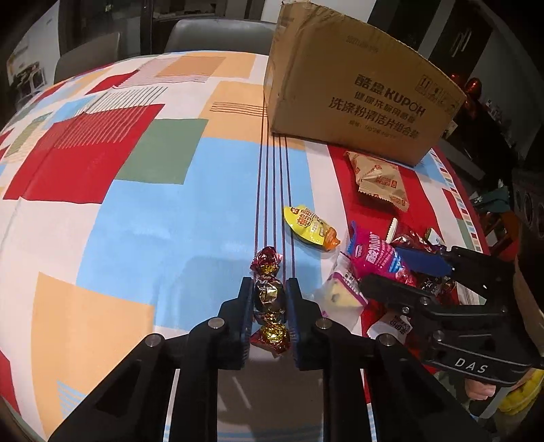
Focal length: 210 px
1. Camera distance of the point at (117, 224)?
132 millimeters
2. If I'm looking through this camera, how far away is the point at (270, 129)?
210 millimeters
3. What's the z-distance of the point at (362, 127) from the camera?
201 millimeters
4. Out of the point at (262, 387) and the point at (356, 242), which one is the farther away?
the point at (356, 242)
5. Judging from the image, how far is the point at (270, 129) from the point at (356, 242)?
151 millimeters
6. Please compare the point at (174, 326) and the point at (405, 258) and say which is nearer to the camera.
the point at (174, 326)
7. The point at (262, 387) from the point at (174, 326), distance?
66 millimeters
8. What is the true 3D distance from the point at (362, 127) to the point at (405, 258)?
154 millimeters
